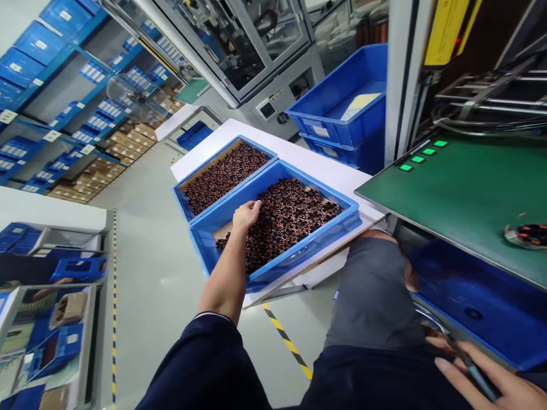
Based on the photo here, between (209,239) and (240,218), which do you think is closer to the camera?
(240,218)

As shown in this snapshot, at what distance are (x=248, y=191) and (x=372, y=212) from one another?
0.414 m

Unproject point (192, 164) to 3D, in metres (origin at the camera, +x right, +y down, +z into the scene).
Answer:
(-0.608, -0.401, 1.327)

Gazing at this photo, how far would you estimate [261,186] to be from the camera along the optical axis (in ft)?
2.140

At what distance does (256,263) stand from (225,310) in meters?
0.193

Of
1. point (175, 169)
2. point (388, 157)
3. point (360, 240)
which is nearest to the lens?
point (360, 240)

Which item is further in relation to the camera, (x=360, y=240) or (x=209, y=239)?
(x=209, y=239)

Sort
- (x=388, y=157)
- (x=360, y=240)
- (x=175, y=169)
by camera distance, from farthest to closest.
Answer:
(x=175, y=169)
(x=388, y=157)
(x=360, y=240)

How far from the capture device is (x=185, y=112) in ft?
5.908

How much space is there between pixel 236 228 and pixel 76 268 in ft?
12.779

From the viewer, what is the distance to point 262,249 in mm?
559

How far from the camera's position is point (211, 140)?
1352 millimetres

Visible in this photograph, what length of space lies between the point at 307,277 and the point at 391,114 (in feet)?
3.541

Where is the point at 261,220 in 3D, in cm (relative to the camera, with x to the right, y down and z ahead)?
(-4.4, 7.1, 61.3)

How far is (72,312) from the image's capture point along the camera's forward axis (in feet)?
6.946

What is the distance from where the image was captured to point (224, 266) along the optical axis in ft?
1.409

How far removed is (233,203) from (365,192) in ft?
1.398

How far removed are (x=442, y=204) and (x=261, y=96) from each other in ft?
4.708

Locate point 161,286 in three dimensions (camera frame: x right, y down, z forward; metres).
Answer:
(-1.174, 1.136, 1.828)

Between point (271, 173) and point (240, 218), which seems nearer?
point (240, 218)

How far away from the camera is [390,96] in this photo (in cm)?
39.4

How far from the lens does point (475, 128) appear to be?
0.430 metres

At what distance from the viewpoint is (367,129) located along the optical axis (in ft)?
2.174
